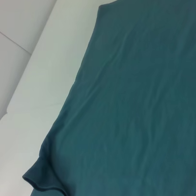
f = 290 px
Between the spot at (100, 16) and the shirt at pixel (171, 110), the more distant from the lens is the spot at (100, 16).
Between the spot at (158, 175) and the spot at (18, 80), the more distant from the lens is the spot at (18, 80).
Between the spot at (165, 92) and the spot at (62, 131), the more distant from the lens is the spot at (62, 131).
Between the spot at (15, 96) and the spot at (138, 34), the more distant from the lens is the spot at (15, 96).
